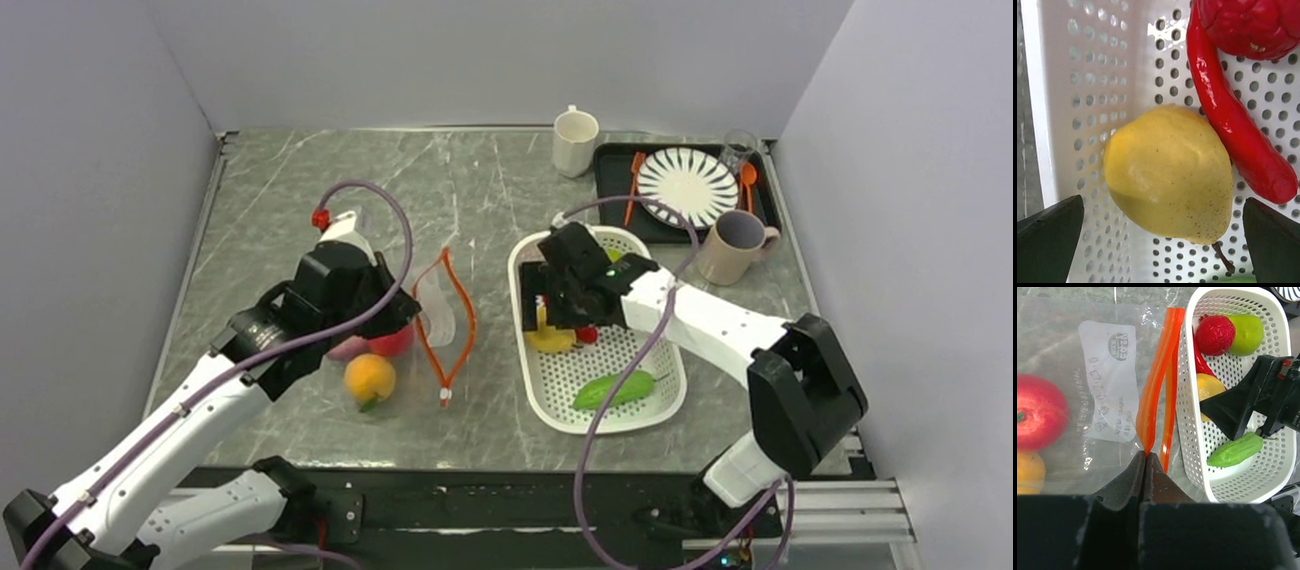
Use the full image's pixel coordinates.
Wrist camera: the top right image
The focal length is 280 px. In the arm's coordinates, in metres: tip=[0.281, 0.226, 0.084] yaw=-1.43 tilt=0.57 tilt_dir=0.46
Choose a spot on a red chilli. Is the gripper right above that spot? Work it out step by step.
Red chilli: pixel (1239, 135)
Going straight down, the gripper lands at: (1160, 203)
Error right in the image ≈ 0.040 m
Error up in the image ≈ 0.031 m
Image right, in the arm's axes = (cos(yaw), sin(yaw)) = (cos(-1.43), sin(-1.43)) = (0.140, -0.990)
Image up, in the arm's axes = (-sin(yaw), cos(yaw)) = (0.990, 0.140)
Move = error right * image right + error up * image up = 0.040 * (0.140, -0.990) + 0.031 * (0.990, 0.140) = (0.036, -0.035) m
Goal = tip + move = (0.281, 0.226) + (0.036, -0.035) = (0.317, 0.191) m
Length of the move = sqrt(0.036^2 + (-0.035)^2) = 0.050 m
Lined up (within 0.02 m)? 0.050 >= 0.02, so no
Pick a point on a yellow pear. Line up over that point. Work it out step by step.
Yellow pear: pixel (1169, 173)
Going straight down, the gripper lands at: (1160, 203)
Error right in the image ≈ 0.006 m
Error up in the image ≈ 0.018 m
Image right, in the arm's axes = (cos(yaw), sin(yaw)) = (cos(-1.43), sin(-1.43)) = (0.140, -0.990)
Image up, in the arm's axes = (-sin(yaw), cos(yaw)) = (0.990, 0.140)
Move = error right * image right + error up * image up = 0.006 * (0.140, -0.990) + 0.018 * (0.990, 0.140) = (0.019, -0.003) m
Goal = tip + move = (0.281, 0.226) + (0.019, -0.003) = (0.300, 0.223) m
Length of the move = sqrt(0.019^2 + (-0.003)^2) = 0.019 m
Lined up before moving (within 0.02 m)? 0.019 < 0.02, so yes
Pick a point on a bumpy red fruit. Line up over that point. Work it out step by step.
Bumpy red fruit: pixel (1257, 21)
Going straight down, the gripper lands at: (1160, 203)
Error right in the image ≈ 0.043 m
Error up in the image ≈ 0.087 m
Image right, in the arm's axes = (cos(yaw), sin(yaw)) = (cos(-1.43), sin(-1.43)) = (0.140, -0.990)
Image up, in the arm's axes = (-sin(yaw), cos(yaw)) = (0.990, 0.140)
Move = error right * image right + error up * image up = 0.043 * (0.140, -0.990) + 0.087 * (0.990, 0.140) = (0.092, -0.030) m
Goal = tip + move = (0.281, 0.226) + (0.092, -0.030) = (0.373, 0.196) m
Length of the move = sqrt(0.092^2 + (-0.030)^2) = 0.097 m
Lined up before moving (within 0.02 m)? 0.097 >= 0.02, so no
